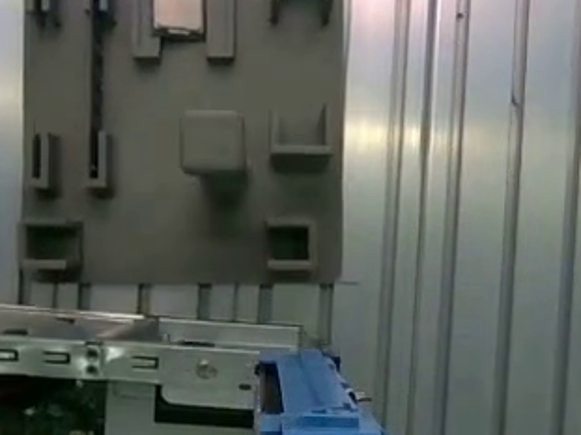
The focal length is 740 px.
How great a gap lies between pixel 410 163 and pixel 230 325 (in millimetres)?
160

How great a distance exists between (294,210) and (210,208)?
0.179 feet

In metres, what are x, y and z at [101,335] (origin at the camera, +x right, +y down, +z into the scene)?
(-0.089, 0.055, 0.343)

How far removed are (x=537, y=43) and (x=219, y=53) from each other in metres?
0.212

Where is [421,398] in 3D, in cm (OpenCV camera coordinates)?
(8.6, 12.0, 48.7)

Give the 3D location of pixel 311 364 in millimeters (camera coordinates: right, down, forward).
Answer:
(5, 39, 193)

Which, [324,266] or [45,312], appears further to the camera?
[324,266]

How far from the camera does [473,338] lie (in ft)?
1.612

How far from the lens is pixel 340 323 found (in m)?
0.488

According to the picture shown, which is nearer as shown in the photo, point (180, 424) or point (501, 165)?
point (180, 424)

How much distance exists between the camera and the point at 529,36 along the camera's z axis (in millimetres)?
507

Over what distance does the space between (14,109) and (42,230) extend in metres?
0.094

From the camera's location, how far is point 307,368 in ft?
0.616

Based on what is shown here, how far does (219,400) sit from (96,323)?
4.58 inches

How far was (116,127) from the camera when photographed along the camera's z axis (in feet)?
1.589

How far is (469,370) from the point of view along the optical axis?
1.607ft

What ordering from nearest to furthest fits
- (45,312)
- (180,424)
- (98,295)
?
(180,424), (45,312), (98,295)

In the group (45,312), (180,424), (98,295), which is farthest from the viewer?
(98,295)

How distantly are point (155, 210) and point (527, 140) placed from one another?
250mm

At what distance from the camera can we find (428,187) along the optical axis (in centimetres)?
49.8

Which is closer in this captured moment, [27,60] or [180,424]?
[180,424]

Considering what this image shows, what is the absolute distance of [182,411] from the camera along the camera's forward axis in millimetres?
323

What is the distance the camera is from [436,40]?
506 mm
